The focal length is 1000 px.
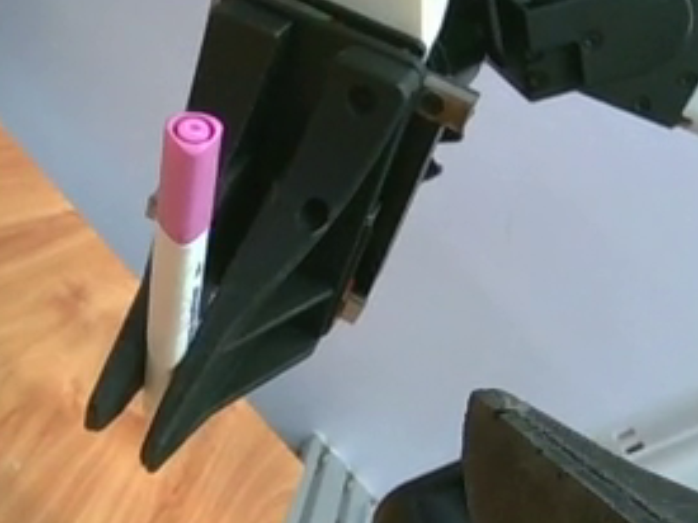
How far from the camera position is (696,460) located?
456 mm

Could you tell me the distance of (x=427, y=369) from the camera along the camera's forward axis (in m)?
0.813

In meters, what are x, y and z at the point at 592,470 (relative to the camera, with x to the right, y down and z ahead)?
(0.026, 0.023, 0.113)

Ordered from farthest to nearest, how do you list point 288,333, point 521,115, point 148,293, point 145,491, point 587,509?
point 521,115, point 145,491, point 288,333, point 148,293, point 587,509

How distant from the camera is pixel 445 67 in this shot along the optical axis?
13.59 inches

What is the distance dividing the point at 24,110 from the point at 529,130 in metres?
0.393

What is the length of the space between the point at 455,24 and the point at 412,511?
243mm

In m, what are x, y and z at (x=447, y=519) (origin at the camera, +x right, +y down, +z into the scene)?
(0.045, 0.121, 0.477)

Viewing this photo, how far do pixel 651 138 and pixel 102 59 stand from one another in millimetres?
414

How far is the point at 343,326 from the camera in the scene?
2.653 feet

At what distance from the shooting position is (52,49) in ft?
2.511

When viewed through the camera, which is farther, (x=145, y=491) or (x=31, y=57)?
(x=31, y=57)

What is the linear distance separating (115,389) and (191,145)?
9.2 cm

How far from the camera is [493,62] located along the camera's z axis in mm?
367

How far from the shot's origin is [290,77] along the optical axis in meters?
0.277

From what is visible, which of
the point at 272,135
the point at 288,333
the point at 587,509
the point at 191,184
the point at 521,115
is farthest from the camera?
the point at 521,115

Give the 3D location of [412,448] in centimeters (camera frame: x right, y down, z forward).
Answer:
(4.9, 15.3, 82.9)

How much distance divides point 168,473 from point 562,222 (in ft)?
1.203

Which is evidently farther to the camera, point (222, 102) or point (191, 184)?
point (222, 102)

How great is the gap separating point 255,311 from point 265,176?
0.043m

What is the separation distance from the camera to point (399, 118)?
10.37 inches

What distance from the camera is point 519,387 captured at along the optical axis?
80.9 cm
